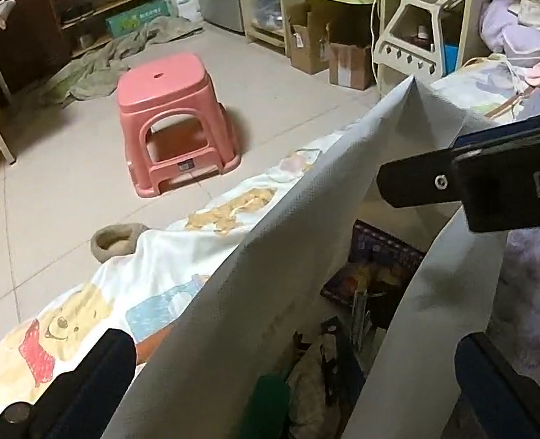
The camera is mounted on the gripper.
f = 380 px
Checking point (68, 129) against point (240, 301), the one with less depth is point (240, 301).
From where the picture was taken, point (424, 320) is about 16.1 cm away.
Measured from the camera, point (174, 137) is 104.6 cm away.
The distance from the camera to point (210, 293) is 15.2 cm.
